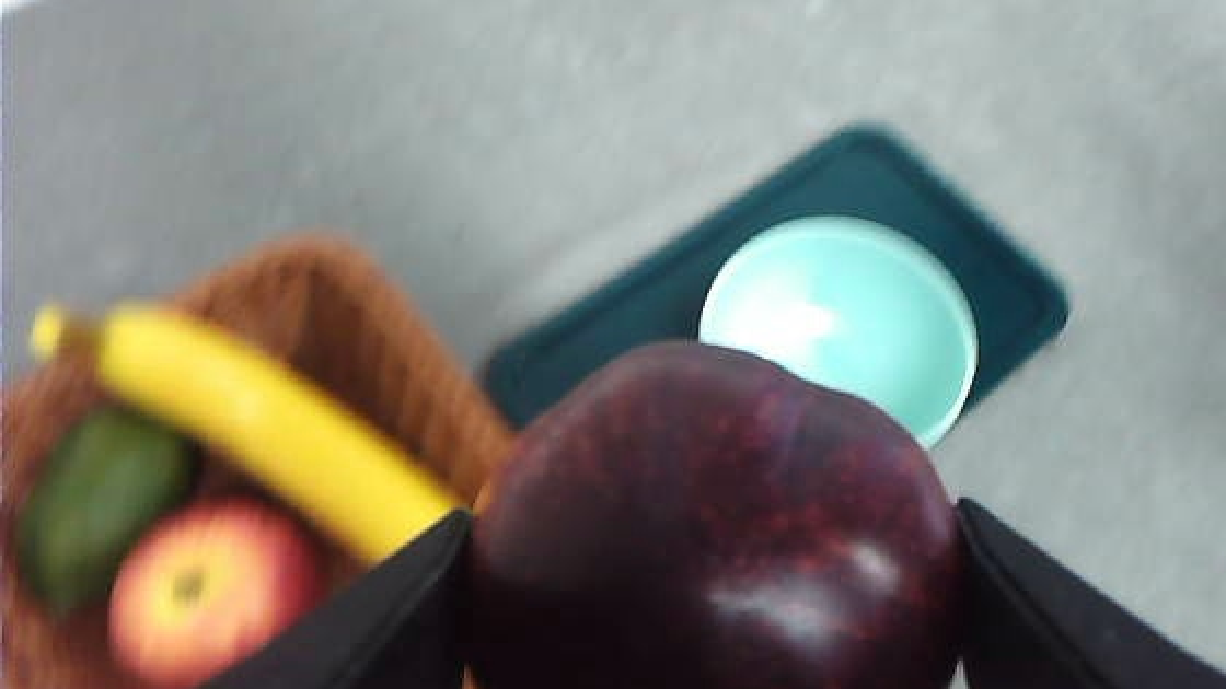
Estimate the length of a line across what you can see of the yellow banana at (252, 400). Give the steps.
Real size ≈ 4.3 cm
Endpoints: (220, 452), (277, 361)
Apparent size = √((277 - 220)² + (452 - 361)²) = 107 px
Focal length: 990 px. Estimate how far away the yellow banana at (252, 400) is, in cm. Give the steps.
Depth = focal length · real size / apparent size = 990 · 4.3 / 107 = 39.8 cm
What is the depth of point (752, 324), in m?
0.484
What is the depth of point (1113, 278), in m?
0.531
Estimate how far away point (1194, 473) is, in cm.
48.0
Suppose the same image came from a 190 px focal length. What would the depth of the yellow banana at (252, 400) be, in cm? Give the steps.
Depth = focal length · real size / apparent size = 190 · 4.3 / 107 = 7.6 cm
